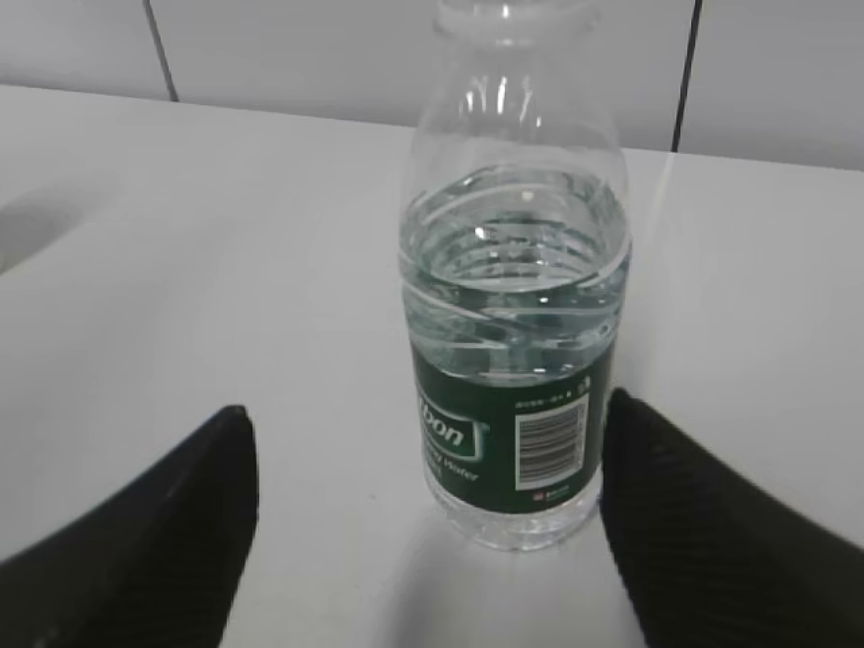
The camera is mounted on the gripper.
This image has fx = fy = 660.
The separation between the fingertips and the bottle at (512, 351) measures 43 mm.
